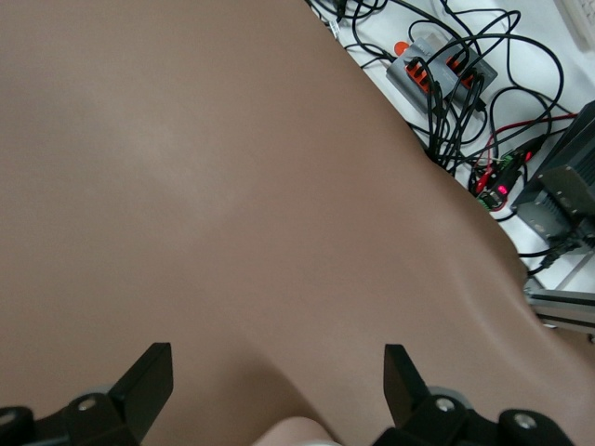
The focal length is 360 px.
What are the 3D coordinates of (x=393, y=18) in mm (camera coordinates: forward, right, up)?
(585, 153, 342)

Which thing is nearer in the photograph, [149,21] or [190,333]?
[190,333]

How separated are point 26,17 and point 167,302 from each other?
0.431 m

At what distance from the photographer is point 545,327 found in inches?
21.23

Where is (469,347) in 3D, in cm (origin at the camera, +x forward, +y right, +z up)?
(52.8, 25.0, -17.9)

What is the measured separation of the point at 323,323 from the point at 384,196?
20.5 centimetres

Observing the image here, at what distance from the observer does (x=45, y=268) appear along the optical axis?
454mm

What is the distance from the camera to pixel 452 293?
21.02 inches

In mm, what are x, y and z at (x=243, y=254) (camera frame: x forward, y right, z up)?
(495, -79, -37)

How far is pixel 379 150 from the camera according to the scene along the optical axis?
54.4cm

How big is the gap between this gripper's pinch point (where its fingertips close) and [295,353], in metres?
0.344

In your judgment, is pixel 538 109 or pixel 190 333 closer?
pixel 190 333

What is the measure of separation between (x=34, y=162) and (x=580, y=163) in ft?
2.334

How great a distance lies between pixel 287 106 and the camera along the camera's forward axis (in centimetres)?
52.9

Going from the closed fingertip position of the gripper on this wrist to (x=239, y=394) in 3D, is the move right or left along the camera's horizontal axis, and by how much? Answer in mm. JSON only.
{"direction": "left", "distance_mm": 70}

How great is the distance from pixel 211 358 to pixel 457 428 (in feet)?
1.403

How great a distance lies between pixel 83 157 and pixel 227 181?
0.629 ft

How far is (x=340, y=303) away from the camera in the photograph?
1.665 ft

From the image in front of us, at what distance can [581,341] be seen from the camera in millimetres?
552

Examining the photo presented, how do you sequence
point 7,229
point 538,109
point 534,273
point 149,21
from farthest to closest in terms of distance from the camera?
point 538,109 → point 534,273 → point 149,21 → point 7,229

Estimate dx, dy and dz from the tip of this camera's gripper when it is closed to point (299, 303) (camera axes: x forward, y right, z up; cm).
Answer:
(33.4, 0.9, -4.3)

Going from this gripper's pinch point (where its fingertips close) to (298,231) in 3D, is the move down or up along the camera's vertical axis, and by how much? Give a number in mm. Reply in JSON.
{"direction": "up", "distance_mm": 55}

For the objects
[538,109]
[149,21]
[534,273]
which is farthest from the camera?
[538,109]

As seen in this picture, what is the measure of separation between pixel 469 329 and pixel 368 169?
28.1cm

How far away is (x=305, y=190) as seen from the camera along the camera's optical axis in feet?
1.701

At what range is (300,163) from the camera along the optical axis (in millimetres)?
522
